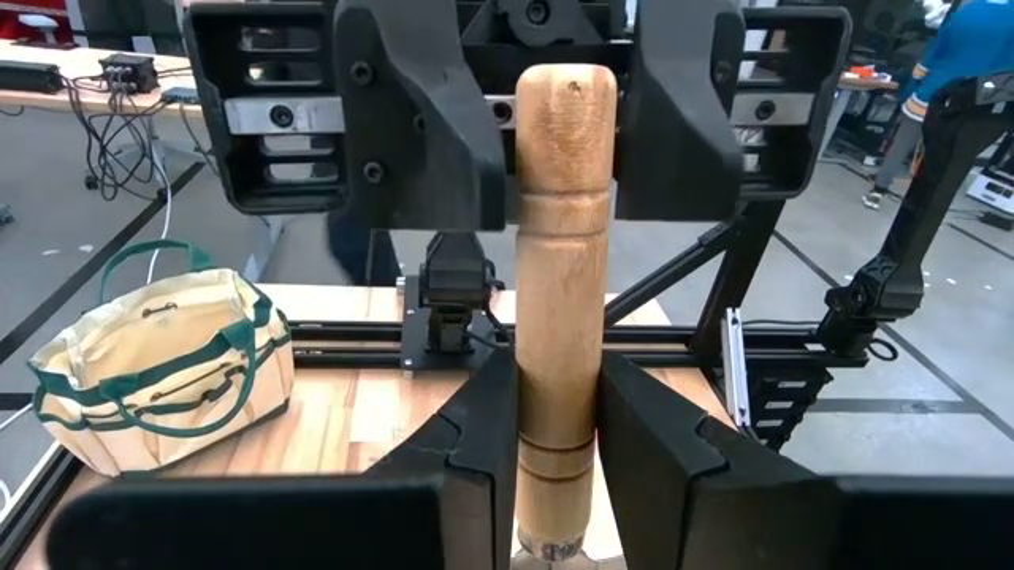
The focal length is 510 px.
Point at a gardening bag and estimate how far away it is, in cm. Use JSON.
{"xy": [159, 368], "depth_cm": 42.8}
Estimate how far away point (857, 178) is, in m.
4.602
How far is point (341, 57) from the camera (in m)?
0.119
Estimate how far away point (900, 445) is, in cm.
183.4
